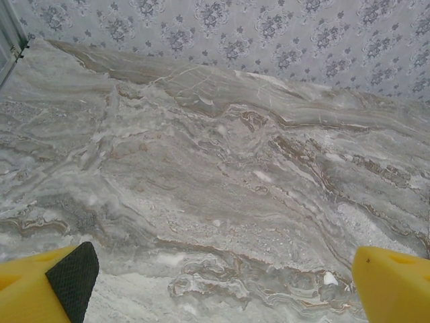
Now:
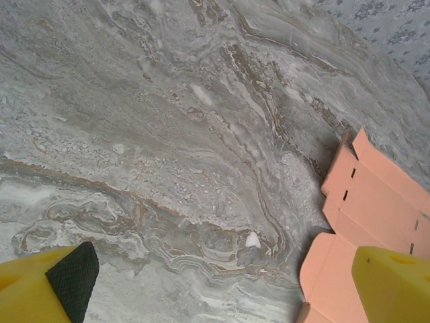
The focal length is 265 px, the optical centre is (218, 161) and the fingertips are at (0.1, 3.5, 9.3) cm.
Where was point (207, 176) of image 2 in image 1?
[280, 232]
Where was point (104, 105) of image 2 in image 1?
[203, 198]
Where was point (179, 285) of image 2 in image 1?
[276, 318]
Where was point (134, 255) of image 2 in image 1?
[239, 295]
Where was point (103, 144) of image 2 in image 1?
[207, 222]
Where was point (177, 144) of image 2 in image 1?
[253, 213]
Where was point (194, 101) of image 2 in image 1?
[258, 181]
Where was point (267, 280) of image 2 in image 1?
[353, 314]
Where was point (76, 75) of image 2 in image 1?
[185, 184]
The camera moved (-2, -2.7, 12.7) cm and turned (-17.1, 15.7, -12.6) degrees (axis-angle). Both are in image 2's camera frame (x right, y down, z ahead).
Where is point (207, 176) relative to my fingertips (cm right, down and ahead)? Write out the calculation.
Match in image 1: (280, 232)
Lens distortion: small
Without the rotation = (280, 232) rotated by (17.1, -15.7, 12.6) degrees = (198, 154)
Parallax in y = 154 - 176 = -22 px
Pixels from centre = 154 - 161 = -7 px
Depth = (focal length · move down - pixels from centre · move ahead) / parallax = (265 · (-2.7) - (-7) · 12.7) / (-22) = (-715.5 - (-88.9)) / (-22) = -626.6 / (-22) = 28.5 cm
Right of the camera = (x - centre x) · depth / focal length = (207 - 218) · 28.5 / 265 = -1.2 cm
Down from the camera = (y - centre y) · depth / focal length = (176 - 161) · 28.5 / 265 = 1.6 cm
From the fingertips = (right, down, depth) - fingertips = (-1.2, 1.6, 28.5) - (0.1, 3.5, 9.3) = (-1.3, -1.9, 19.2) cm
Between the fingers? no
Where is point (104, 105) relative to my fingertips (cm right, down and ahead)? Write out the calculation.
Match in image 1: (203, 198)
Lens distortion: small, but the parallax is too slight for a reliable depth
Estimated depth ≈ 24.8 cm
Right of the camera = (x - centre x) · depth / focal length = (104 - 218) · 24.8 / 265 = -10.7 cm
Down from the camera = (y - centre y) · depth / focal length = (105 - 161) · 24.8 / 265 = -5.2 cm
From the fingertips = (right, down, depth) - fingertips = (-10.7, -5.2, 24.8) - (0.1, 3.5, 9.3) = (-10.8, -8.7, 15.5) cm
Between the fingers? no
